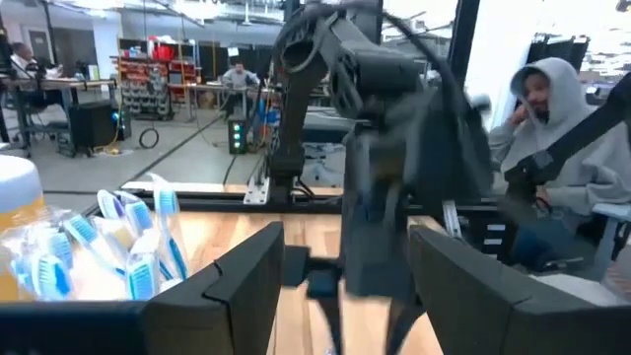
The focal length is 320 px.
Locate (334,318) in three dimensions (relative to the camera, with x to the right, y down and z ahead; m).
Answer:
(0.014, 0.118, 0.273)

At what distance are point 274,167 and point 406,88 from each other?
432mm

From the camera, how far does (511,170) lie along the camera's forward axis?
0.774 m

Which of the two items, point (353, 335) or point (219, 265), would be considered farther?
point (353, 335)

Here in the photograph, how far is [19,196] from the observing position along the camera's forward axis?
26.2cm

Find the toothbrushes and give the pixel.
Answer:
(138, 246)

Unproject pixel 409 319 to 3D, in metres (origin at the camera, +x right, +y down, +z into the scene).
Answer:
(0.066, 0.100, 0.230)

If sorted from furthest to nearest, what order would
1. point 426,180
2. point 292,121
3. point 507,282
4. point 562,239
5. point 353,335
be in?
1. point 562,239
2. point 292,121
3. point 353,335
4. point 426,180
5. point 507,282

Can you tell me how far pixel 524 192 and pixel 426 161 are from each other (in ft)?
2.268

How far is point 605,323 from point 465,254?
0.039m

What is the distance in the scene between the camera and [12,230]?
0.260 meters

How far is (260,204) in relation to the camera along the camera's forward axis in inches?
29.25

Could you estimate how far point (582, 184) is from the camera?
1259 millimetres

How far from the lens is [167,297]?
6.0 cm

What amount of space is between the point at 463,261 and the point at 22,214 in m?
0.339

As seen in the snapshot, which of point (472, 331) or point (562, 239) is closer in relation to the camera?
point (472, 331)

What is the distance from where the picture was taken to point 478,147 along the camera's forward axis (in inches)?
8.62

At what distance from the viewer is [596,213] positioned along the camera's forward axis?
1222mm
